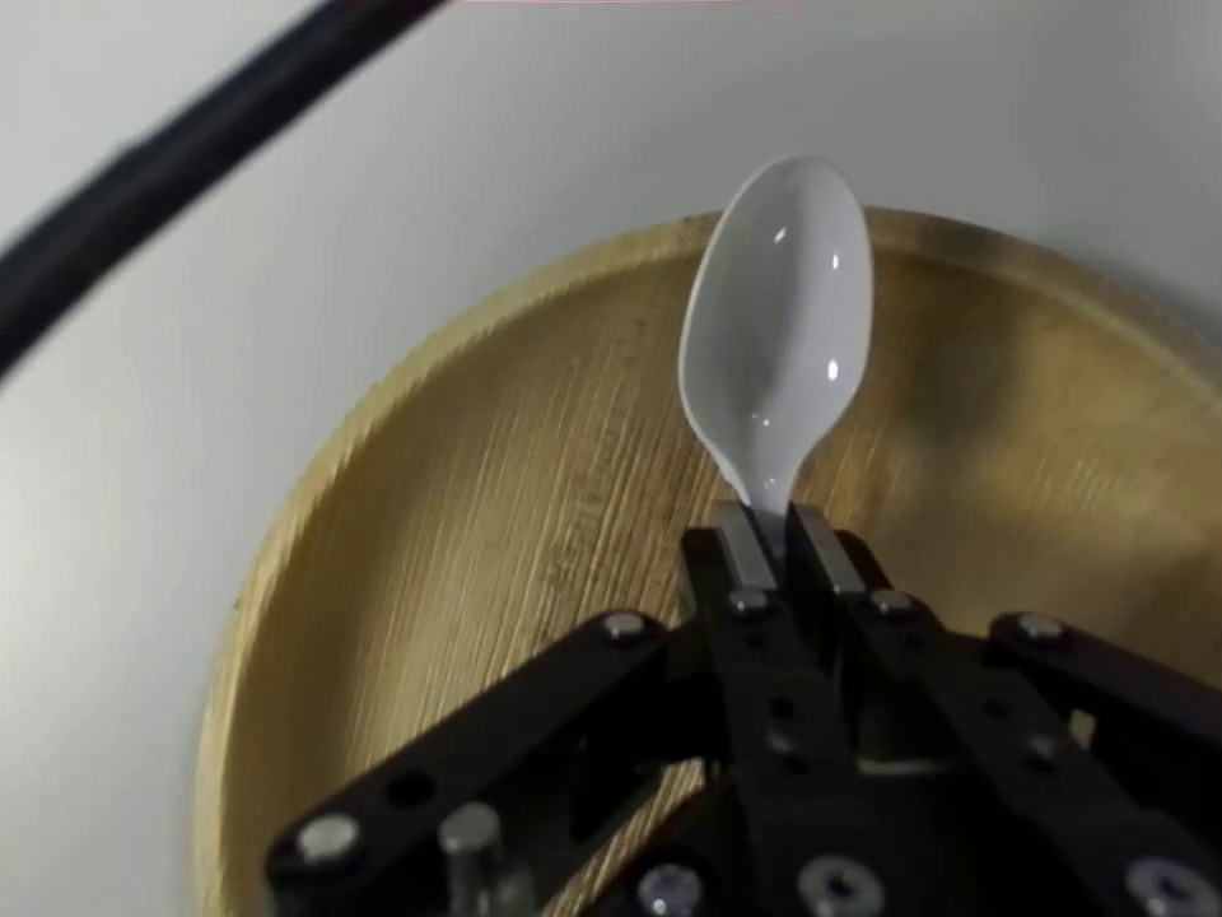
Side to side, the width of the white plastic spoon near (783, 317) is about 1.4 inches.
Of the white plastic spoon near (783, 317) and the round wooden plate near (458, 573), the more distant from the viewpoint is the round wooden plate.
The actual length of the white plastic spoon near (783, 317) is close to 2.4 inches.
